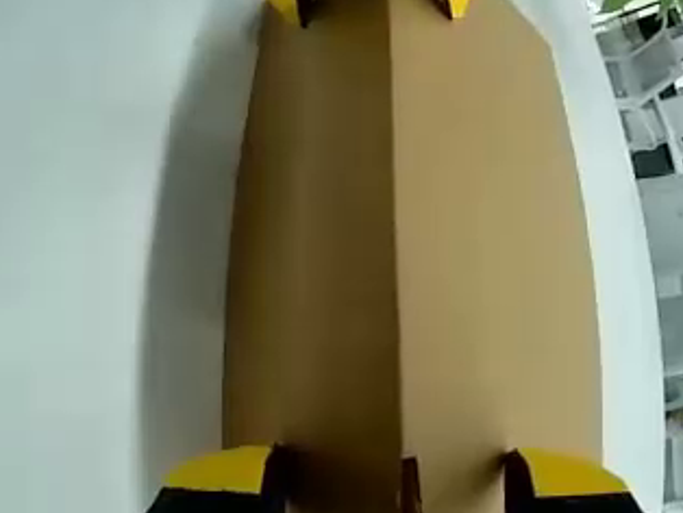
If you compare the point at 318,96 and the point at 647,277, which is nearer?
the point at 318,96

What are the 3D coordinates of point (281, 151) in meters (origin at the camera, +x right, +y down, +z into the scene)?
(-0.022, -0.038, 0.160)

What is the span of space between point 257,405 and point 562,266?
0.414 feet

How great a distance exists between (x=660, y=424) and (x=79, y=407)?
0.98 m

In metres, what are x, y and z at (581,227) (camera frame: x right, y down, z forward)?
(0.113, -0.014, 0.196)

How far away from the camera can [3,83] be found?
0.13 m

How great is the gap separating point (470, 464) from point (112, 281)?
5.17 inches

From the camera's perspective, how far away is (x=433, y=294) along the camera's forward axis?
112 millimetres

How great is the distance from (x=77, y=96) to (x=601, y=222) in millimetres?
634

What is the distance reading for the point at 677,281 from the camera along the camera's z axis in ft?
2.62

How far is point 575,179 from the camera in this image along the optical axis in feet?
0.67

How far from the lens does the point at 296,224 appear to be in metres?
0.14

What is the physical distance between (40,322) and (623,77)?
2783mm

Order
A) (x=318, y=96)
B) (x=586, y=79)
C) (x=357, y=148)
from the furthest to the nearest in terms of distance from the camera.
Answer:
(x=586, y=79), (x=318, y=96), (x=357, y=148)

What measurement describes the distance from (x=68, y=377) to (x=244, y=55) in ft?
0.55

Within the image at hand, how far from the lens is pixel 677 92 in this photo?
3.98 m

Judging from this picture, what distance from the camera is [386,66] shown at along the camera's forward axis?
0.13m

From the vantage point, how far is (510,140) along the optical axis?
162 mm

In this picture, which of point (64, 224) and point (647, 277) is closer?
point (64, 224)

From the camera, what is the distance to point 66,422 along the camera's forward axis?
0.420 ft

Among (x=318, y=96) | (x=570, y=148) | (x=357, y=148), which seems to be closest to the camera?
(x=357, y=148)

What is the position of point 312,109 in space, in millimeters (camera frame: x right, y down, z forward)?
(-10, -50, 150)

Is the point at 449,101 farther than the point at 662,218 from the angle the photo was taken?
No
